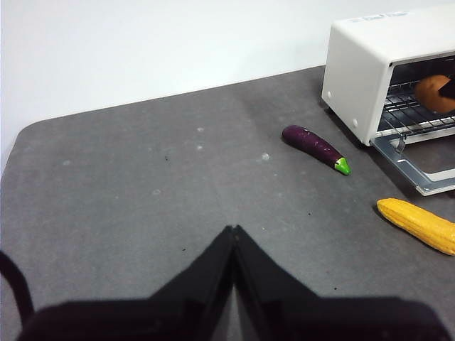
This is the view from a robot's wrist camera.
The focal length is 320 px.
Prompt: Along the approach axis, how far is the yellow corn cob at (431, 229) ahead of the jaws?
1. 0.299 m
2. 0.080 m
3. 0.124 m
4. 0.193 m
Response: 1.

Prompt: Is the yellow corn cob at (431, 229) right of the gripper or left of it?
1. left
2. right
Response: 2.

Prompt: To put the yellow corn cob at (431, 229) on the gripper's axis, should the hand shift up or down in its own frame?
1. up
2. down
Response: 2.

